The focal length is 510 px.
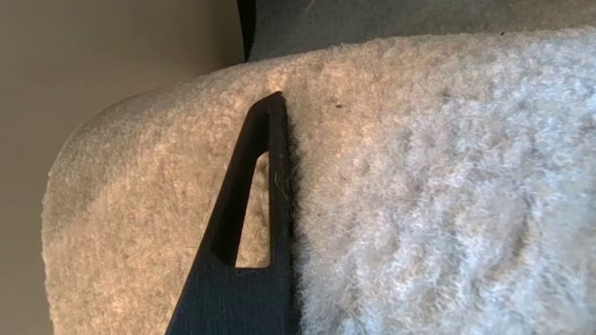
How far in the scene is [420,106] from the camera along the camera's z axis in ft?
0.357

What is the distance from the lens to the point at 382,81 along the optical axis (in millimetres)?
117

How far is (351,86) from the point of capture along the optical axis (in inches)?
4.77

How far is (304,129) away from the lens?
0.123 meters
